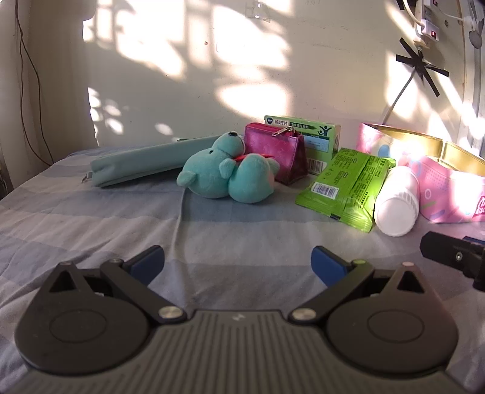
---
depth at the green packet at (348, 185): 236 millimeters
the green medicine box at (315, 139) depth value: 313 millimeters
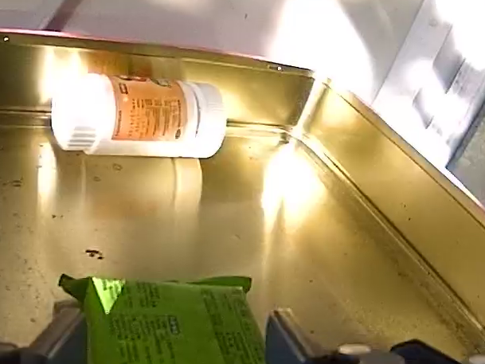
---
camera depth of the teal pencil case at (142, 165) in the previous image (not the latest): 281 millimeters
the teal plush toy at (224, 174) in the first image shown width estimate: 64 millimeters
